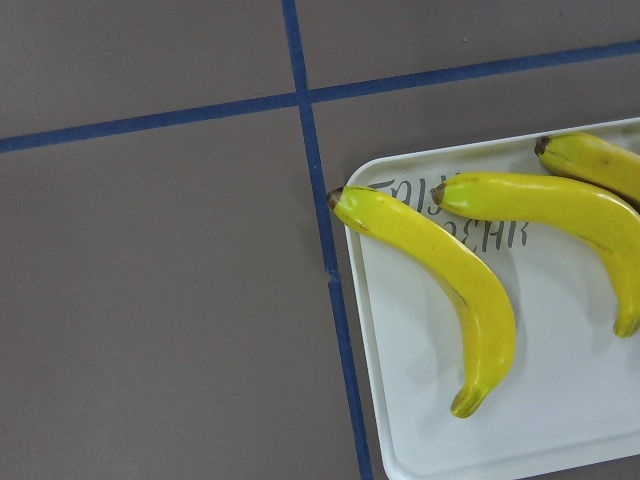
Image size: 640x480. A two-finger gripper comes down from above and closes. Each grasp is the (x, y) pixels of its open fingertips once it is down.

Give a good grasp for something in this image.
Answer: [[423, 290], [487, 251]]

